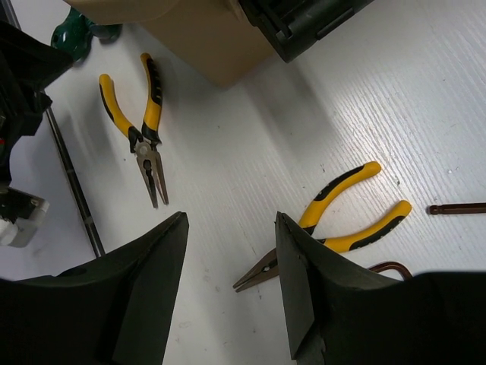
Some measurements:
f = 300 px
Estimate how much forward motion is left before the fingertips draw level with the black latch. In mm, please. 51 mm
remaining fingertip advance to the pliers at (144, 142), in mm? 146 mm
Before grasping the pliers at (144, 142), should you move the gripper right? Answer yes or no. no
Tell me the sideways distance I'd have to cover to line up with the black latch. In mm, please. right 27 mm
